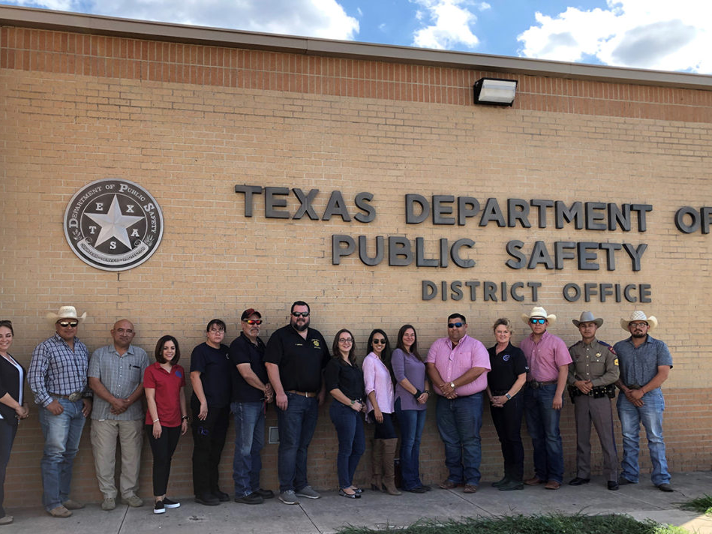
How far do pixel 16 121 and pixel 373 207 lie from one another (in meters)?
4.28

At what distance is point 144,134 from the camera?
8.09 m

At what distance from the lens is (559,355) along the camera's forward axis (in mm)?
8404

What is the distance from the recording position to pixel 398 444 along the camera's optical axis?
8372 millimetres

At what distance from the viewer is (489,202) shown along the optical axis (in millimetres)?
9070

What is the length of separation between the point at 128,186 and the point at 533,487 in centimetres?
599

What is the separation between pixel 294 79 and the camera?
864cm

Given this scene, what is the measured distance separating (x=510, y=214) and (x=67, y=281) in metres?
5.58

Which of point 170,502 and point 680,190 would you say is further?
point 680,190

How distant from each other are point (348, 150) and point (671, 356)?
5.19m

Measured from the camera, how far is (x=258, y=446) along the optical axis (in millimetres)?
7690

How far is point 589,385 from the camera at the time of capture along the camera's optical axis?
8.32 m

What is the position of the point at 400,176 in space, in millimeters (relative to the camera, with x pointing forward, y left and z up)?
(8864, -572, 1170)

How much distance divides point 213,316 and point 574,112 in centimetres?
569

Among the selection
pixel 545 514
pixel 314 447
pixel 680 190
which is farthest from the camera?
pixel 680 190

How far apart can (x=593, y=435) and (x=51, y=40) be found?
8344 mm

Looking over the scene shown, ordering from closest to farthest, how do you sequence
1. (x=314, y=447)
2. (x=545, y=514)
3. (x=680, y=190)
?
1. (x=545, y=514)
2. (x=314, y=447)
3. (x=680, y=190)

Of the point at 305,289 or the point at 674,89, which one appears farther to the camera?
the point at 674,89

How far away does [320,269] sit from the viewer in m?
8.45

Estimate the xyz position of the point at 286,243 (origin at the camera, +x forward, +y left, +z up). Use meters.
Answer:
(8.38, 0.86, 0.29)

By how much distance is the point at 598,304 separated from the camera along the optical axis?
9.35m

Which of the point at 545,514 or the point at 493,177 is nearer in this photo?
the point at 545,514

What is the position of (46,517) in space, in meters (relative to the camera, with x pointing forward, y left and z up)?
(6.88, 3.12, -2.52)
